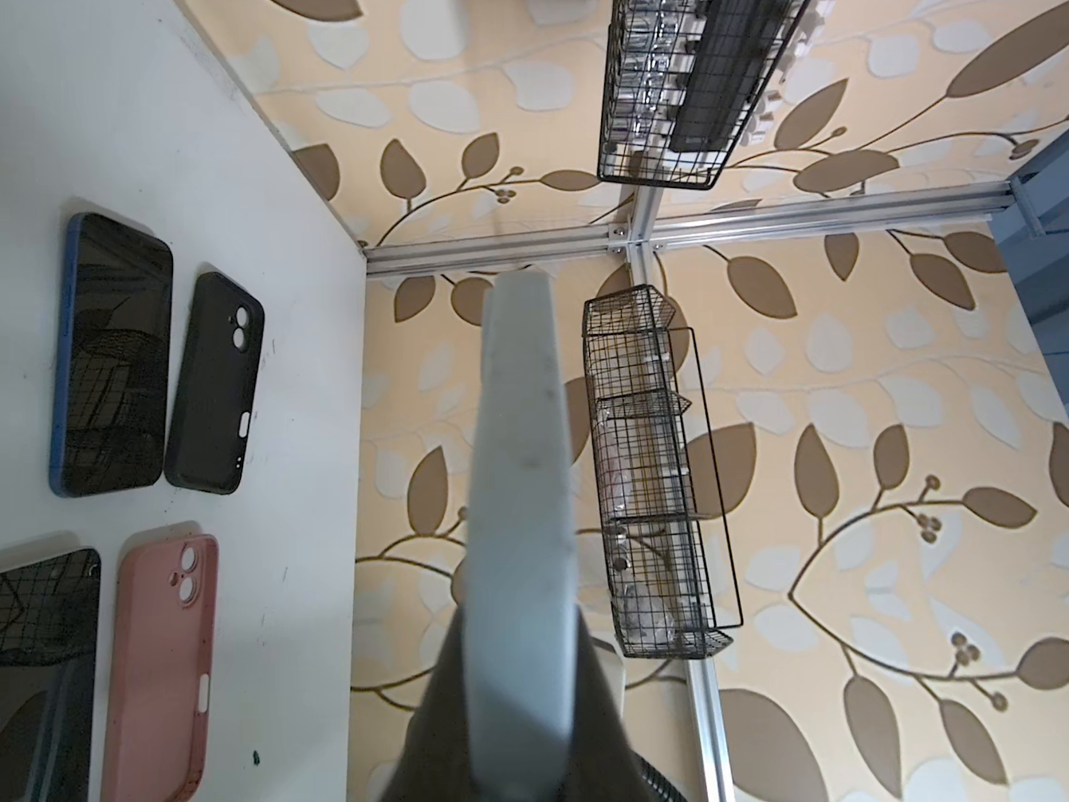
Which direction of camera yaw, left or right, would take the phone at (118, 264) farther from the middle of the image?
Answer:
right
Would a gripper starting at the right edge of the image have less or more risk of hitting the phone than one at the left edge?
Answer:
less
